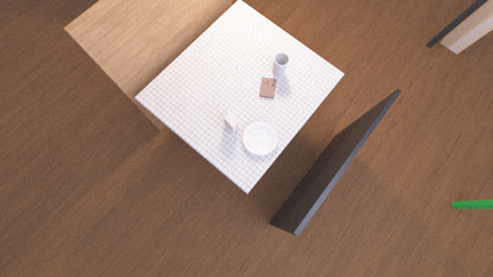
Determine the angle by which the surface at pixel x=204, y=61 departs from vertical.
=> 90°.
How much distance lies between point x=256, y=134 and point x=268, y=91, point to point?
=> 227 mm.
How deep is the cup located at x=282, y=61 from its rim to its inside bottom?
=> 107 mm.
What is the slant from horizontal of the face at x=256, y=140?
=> 0°.
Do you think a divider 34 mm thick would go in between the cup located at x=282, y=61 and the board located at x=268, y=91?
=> Nope.
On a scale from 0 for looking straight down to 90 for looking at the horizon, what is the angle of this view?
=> 16°.
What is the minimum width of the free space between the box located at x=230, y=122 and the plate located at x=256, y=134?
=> 31 mm.
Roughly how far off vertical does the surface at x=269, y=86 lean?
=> 87°.
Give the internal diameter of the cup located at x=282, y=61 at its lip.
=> 69 mm.
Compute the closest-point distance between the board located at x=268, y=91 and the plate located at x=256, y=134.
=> 137 mm.
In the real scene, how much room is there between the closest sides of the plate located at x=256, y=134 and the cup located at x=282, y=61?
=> 266 mm.
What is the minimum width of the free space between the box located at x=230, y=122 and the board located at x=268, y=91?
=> 188 mm.
